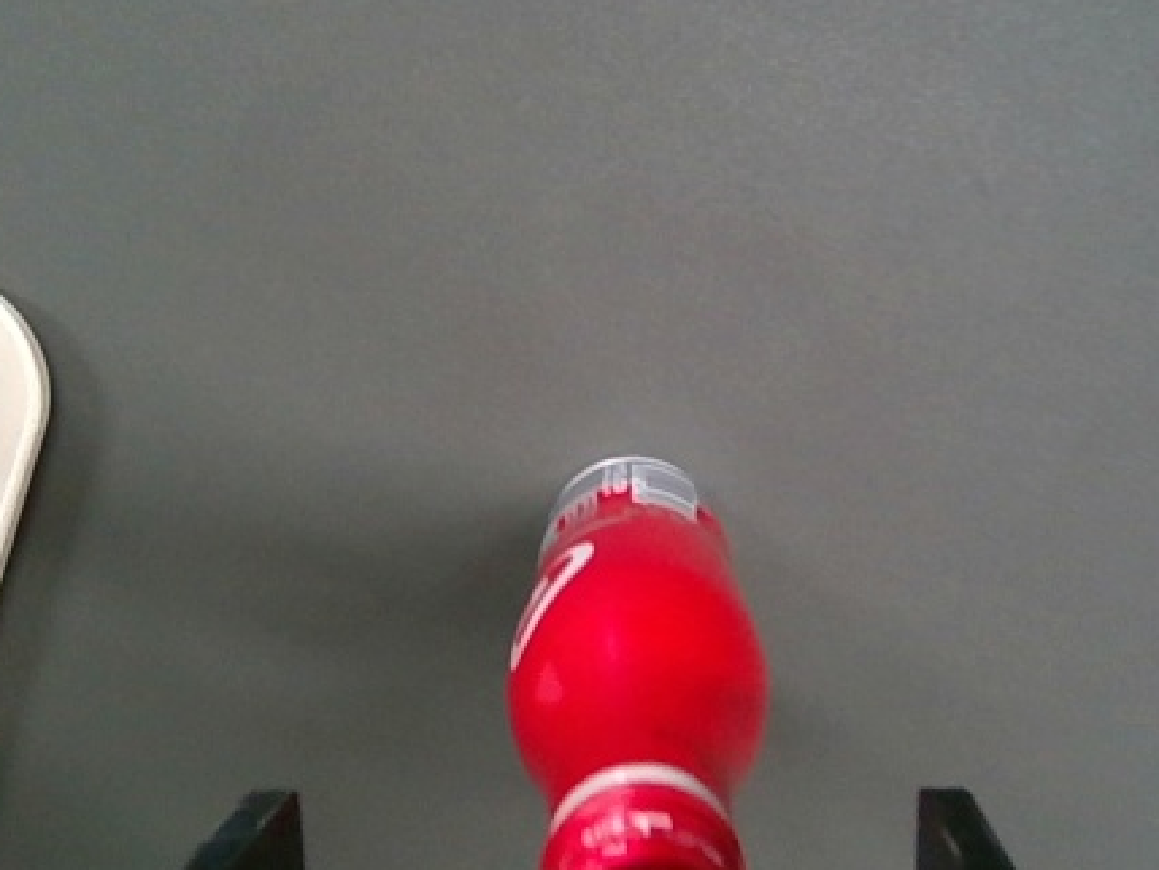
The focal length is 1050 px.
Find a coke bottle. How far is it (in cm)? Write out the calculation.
Location: (636, 679)
Opposite edges: (517, 743), (757, 743)
Apparent span = 757 - 517 = 240 px
True span ≈ 4.1 cm
Depth = focal length × true span / apparent span = 1050 × 4.1 / 240 = 17.9 cm
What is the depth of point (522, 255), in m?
0.290
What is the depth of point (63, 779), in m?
0.308
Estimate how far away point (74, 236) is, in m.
0.281
